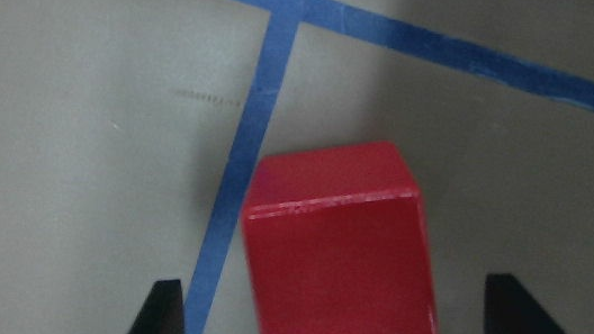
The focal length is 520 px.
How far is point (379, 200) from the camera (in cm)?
13.7
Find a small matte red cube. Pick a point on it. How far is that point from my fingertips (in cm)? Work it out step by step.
Where the fingertips would meet: pixel (330, 291), depth ≈ 16.0 cm
Small matte red cube: pixel (335, 232), depth ≈ 13.8 cm
Ahead = object depth − fingertip depth = 13.8 − 16.0 = -2.2 cm
Right of the fingertips ≈ 0.0 cm
Down from the fingertips ≈ -2.4 cm
Distance = √(ahead² + right² + down²) = √((-2.2)² + 0.0² + (-2.4)²) = 3.3 cm
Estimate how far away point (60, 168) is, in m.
0.19
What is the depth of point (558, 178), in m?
0.18
